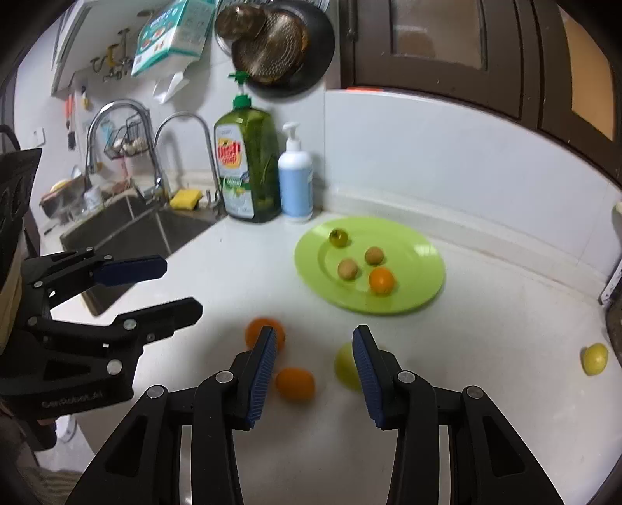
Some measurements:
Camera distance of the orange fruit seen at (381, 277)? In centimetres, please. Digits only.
28.6

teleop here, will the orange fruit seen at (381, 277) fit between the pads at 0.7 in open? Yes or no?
no

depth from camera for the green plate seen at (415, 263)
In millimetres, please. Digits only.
340

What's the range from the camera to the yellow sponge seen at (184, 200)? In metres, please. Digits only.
0.571

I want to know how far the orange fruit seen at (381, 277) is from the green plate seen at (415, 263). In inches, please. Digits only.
3.6

